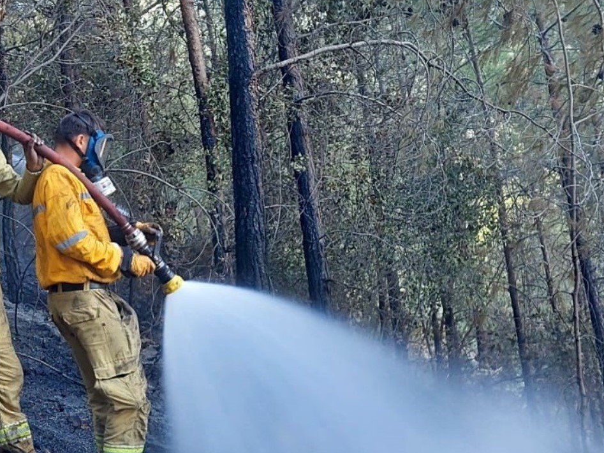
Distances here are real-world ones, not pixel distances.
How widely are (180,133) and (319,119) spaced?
145 centimetres

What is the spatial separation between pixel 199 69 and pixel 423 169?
2.44 meters

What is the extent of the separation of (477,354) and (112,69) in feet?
21.1

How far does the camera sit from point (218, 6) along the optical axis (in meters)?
11.8

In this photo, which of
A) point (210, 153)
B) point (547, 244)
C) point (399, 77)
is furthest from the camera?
point (547, 244)

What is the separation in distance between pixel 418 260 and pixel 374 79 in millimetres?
1876

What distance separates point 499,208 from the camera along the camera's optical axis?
1069cm

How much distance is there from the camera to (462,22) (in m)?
9.03

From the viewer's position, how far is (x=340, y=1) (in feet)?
33.1

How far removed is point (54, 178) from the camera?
16.6 feet

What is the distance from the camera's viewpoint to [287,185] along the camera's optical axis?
10037mm

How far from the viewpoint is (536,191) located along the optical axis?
10422 mm

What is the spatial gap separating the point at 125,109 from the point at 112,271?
16.3 feet

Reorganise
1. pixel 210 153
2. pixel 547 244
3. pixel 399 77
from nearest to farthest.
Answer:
1. pixel 210 153
2. pixel 399 77
3. pixel 547 244

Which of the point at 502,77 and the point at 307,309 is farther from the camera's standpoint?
the point at 502,77

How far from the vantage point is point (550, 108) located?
1008 centimetres

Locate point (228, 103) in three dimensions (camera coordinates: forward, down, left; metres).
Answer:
(8.42, -0.98, 0.59)

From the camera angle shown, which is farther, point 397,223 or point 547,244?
point 547,244

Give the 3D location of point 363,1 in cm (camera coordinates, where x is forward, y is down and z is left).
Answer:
(991, -210, -57)

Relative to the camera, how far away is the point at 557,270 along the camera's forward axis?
1355 centimetres

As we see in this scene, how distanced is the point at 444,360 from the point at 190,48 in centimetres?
613

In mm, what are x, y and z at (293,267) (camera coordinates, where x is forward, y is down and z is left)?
(10393, 408, 83)
